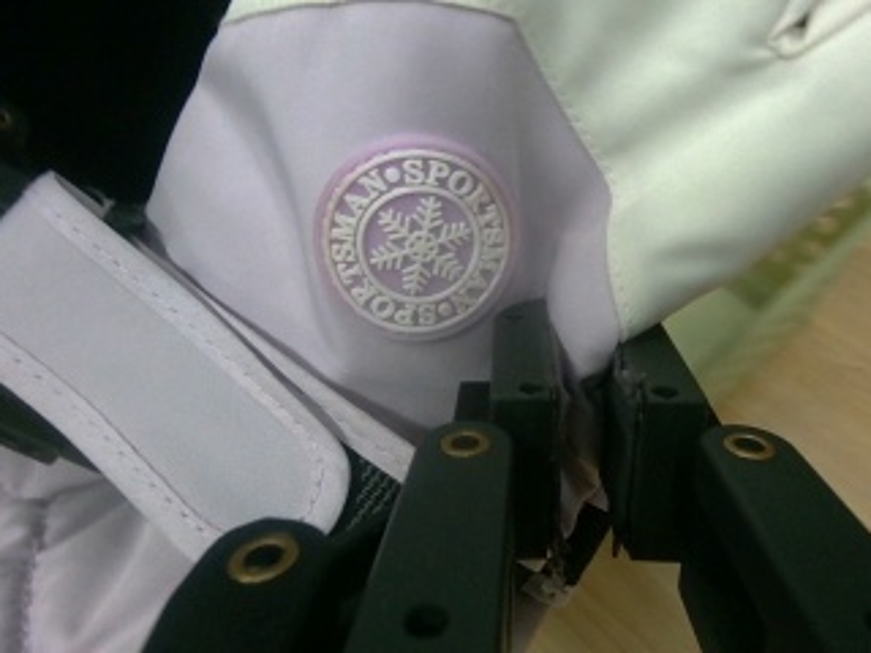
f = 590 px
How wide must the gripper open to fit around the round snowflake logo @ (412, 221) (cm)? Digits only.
2.8
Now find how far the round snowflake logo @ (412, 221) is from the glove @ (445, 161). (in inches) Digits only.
0.4
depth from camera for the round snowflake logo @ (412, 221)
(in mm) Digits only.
90
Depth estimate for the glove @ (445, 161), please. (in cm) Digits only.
8.8
